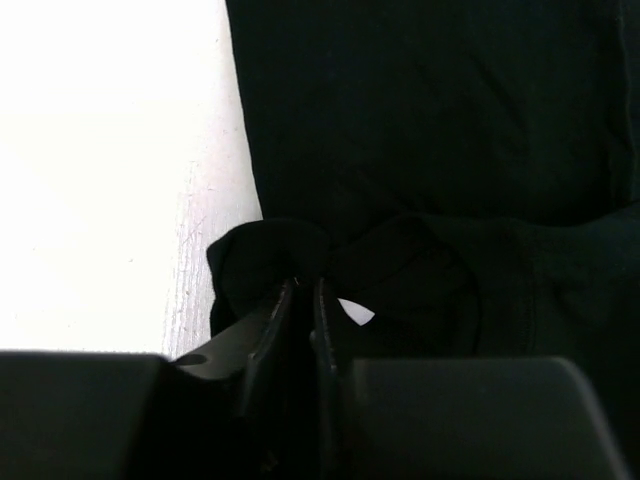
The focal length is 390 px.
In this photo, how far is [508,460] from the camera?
0.028 m

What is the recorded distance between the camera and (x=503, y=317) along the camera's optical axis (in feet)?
0.522

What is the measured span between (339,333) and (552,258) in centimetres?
10.8

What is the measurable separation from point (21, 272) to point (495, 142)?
8.15 inches

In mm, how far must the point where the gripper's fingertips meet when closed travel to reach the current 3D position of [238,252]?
30

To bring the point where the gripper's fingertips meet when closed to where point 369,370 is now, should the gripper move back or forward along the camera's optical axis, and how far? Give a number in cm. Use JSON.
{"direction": "back", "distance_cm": 11.6}

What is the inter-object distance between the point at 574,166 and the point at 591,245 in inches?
1.48

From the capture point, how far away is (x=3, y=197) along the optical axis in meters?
0.160

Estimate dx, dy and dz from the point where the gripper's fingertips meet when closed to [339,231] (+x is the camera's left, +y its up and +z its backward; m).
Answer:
(-0.014, 0.023, -0.012)

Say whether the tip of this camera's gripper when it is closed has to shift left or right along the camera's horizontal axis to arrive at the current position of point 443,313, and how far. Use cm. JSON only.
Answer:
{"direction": "right", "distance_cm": 5.7}

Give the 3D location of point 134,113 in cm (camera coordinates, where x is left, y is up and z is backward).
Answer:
(7.9, 5.6, -16.5)

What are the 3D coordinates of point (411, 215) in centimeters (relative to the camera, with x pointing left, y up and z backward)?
(-3.6, 1.2, -15.6)

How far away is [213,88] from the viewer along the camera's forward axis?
0.552 ft

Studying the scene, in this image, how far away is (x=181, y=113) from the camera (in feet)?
0.548

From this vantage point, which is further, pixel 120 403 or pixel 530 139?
pixel 530 139

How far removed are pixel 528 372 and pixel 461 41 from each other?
17.1cm

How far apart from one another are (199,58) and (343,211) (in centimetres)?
9.1

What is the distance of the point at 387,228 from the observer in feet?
0.516

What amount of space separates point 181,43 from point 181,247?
0.288 feet

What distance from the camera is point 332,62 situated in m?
0.163

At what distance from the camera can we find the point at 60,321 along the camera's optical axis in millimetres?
163

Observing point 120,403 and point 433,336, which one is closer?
point 120,403

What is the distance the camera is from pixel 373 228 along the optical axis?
0.160 m

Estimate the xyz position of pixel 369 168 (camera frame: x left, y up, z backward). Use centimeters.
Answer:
(-2.1, 3.2, -16.4)
